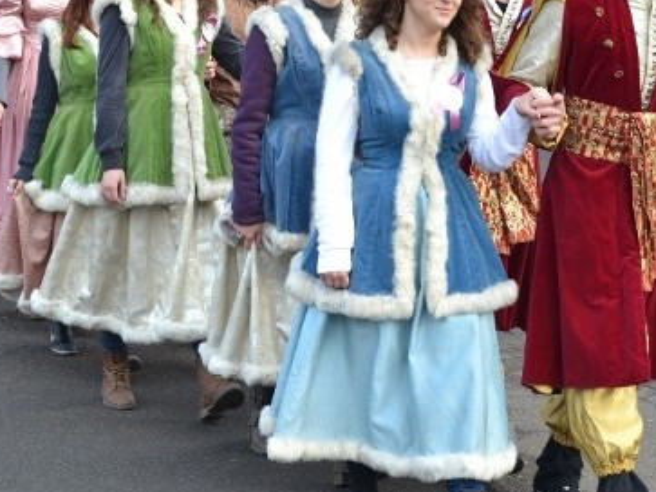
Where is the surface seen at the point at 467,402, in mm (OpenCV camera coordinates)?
(419, 470, 6085)

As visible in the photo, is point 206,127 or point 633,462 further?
point 206,127

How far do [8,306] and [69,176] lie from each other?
2.09 meters

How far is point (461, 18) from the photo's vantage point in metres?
6.36

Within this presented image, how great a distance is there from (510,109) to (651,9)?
1.93ft

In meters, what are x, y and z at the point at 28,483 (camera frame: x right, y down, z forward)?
(-1.02, 0.81, 6.93)

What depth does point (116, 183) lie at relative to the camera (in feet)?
26.5

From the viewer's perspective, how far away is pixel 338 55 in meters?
6.27

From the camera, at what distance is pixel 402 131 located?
6193 mm

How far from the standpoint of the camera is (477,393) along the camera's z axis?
6100 mm

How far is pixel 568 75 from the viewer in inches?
243

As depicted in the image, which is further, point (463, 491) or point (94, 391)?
point (94, 391)

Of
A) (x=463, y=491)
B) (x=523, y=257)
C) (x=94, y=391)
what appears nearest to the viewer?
(x=463, y=491)

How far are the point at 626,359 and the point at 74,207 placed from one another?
3.33 m

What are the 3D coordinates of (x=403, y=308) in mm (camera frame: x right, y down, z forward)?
(229, 188, 6101)

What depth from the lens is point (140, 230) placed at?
842 centimetres

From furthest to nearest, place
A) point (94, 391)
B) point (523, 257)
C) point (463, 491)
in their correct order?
point (94, 391) > point (523, 257) > point (463, 491)

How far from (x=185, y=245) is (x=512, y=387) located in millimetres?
1753

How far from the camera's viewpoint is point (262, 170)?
706 cm

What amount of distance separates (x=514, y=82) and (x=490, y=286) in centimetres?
63

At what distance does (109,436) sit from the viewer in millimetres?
7726

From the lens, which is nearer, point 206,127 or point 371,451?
point 371,451

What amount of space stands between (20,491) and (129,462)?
577 millimetres
